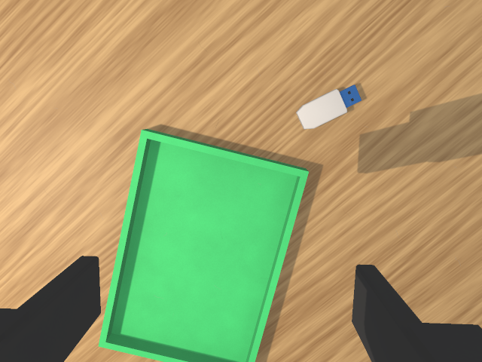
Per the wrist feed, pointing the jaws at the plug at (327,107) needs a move up.
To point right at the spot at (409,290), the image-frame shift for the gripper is down.
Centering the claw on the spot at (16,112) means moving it 0.160 meters to the left and 0.062 meters up.
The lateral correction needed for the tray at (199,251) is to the left.
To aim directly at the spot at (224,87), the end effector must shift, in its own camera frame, up.
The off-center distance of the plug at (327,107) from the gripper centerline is 0.061 meters to the right.
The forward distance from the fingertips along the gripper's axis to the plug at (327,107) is 0.146 meters.
